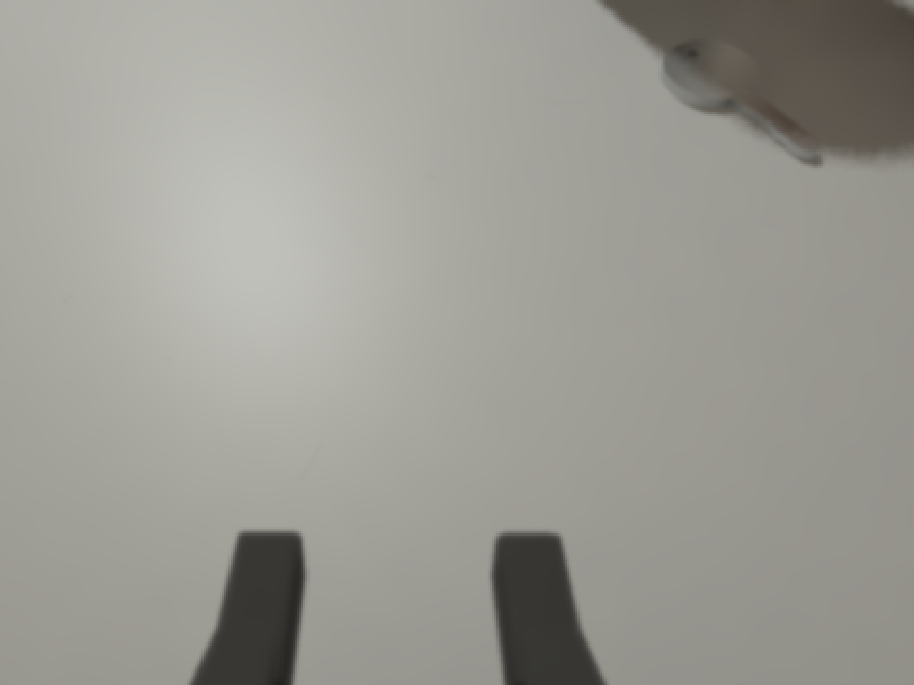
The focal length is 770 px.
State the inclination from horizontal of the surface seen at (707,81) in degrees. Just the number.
0

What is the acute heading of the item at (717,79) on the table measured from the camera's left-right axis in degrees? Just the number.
57

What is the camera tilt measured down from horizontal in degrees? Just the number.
55

